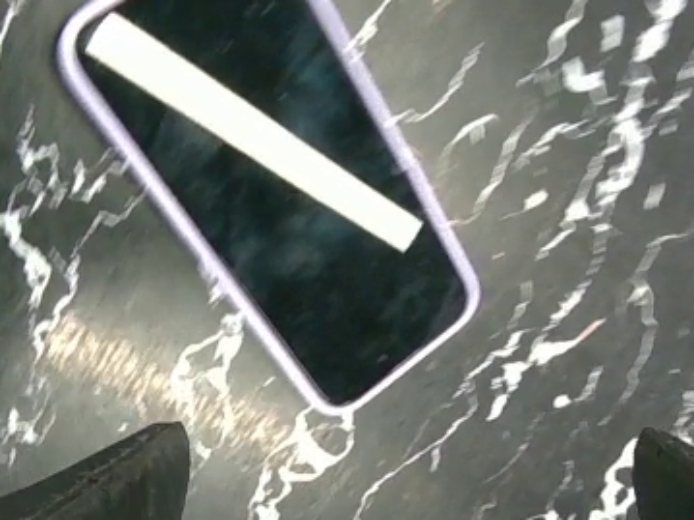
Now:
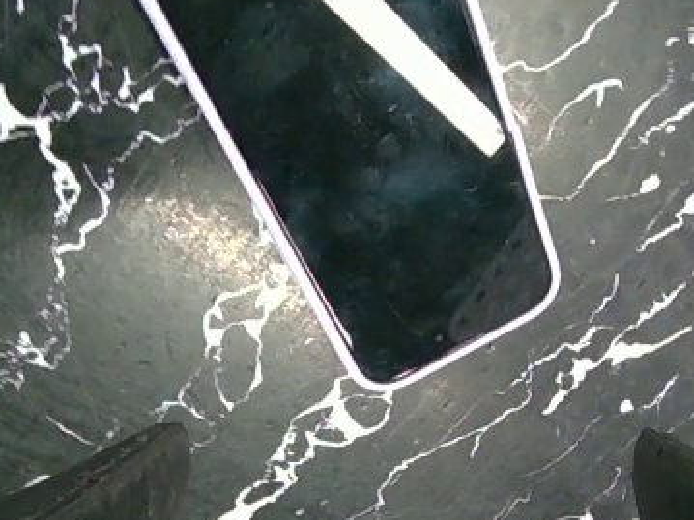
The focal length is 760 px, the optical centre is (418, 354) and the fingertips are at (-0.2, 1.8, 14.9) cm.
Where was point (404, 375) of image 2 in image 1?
[359, 396]
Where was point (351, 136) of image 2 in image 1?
[276, 189]
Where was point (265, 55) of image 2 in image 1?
[194, 133]
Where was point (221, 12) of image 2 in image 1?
[154, 102]
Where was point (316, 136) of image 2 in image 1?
[247, 192]
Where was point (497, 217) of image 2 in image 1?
[413, 243]
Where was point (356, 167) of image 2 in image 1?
[285, 215]
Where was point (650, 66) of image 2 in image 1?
[512, 102]
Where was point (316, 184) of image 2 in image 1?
[253, 234]
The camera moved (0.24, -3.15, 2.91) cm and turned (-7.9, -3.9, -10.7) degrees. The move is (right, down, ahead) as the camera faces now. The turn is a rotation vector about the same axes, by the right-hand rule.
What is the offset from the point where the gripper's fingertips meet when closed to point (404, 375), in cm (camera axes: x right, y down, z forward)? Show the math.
Match in image 1: (359, 396)
Lens distortion: small
Corrected for the turn = (359, 396) rotated by (7.9, 3.9, 10.7) degrees = (414, 285)
Disparity in y = 285 - 375 = -90 px
Pixels from centre = 285 - 354 = -69 px
Depth = (focal length · move down - pixels from centre · move ahead) / disparity = (760 · (-3.15) - (-69) · 2.91) / (-90) = (-2394 - (-200.79)) / (-90) = -2193.21 / (-90) = 24.4 cm
Right of the camera = (x - centre x) · depth / focal length = (404 - 418) · 24.4 / 760 = -0.4 cm
Down from the camera = (y - centre y) · depth / focal length = (375 - 354) · 24.4 / 760 = 0.7 cm
From the fingertips = (right, down, depth) - fingertips = (-0.4, 0.7, 24.4) - (-0.2, 1.8, 14.9) = (-0.2, -1.1, 9.5) cm
Between the fingers? no
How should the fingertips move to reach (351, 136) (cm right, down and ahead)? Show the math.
Match in image 1: (276, 189)
Lens distortion: small
Corrected for the turn = (276, 189) rotated by (7.9, 3.9, 10.7) degrees = (368, 58)
Disparity in y = 58 - 136 = -78 px
Pixels from centre = 58 - 354 = -296 px
Depth = (focal length · move down - pixels from centre · move ahead) / disparity = (760 · (-3.15) - (-296) · 2.91) / (-78) = (-2394 - (-861.36)) / (-78) = -1532.64 / (-78) = 19.6 cm
Right of the camera = (x - centre x) · depth / focal length = (351 - 418) · 19.6 / 760 = -1.7 cm
Down from the camera = (y - centre y) · depth / focal length = (136 - 354) · 19.6 / 760 = -5.6 cm
From the fingertips = (right, down, depth) - fingertips = (-1.7, -5.6, 19.6) - (-0.2, 1.8, 14.9) = (-1.5, -7.4, 4.7) cm
Between the fingers? no
